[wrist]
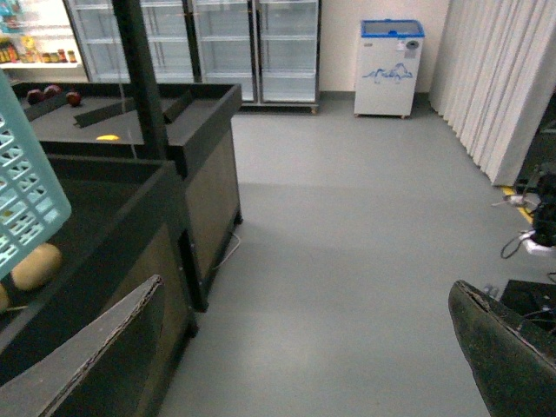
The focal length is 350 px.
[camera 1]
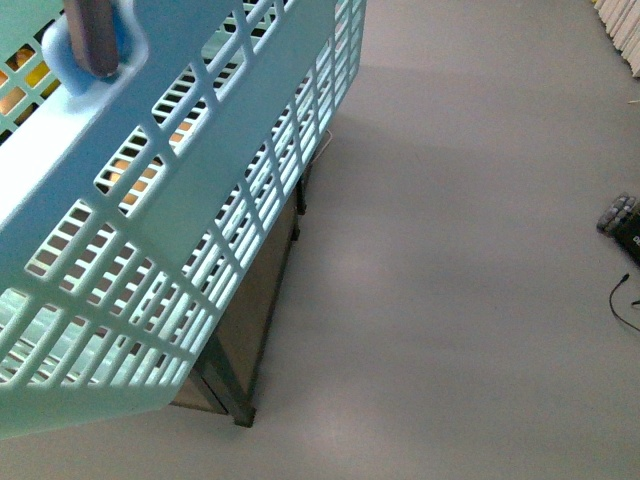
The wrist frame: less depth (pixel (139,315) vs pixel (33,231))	pixel (139,315)
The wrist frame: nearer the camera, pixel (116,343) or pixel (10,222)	pixel (116,343)
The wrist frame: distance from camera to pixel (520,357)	73 mm
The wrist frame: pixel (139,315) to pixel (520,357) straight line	86 mm
